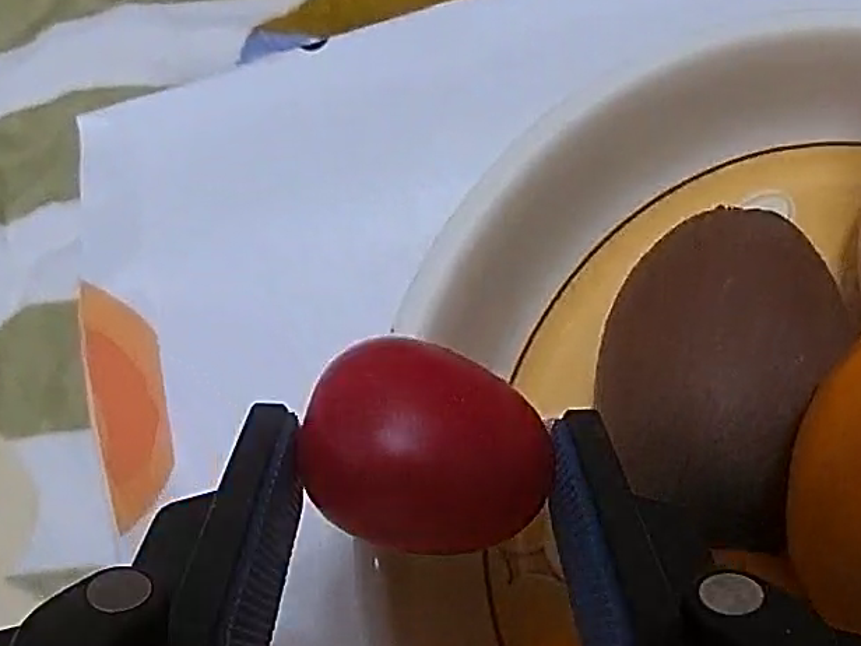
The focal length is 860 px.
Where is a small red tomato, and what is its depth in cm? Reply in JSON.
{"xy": [425, 464], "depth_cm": 10.6}
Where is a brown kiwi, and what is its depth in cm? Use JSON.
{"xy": [723, 364], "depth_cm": 13.2}
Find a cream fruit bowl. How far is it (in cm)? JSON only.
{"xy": [576, 154], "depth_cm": 16.5}
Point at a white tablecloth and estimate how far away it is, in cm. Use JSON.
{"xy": [269, 196], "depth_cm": 20.9}
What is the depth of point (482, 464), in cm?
10.8
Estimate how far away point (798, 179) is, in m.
0.176
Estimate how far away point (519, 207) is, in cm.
16.1
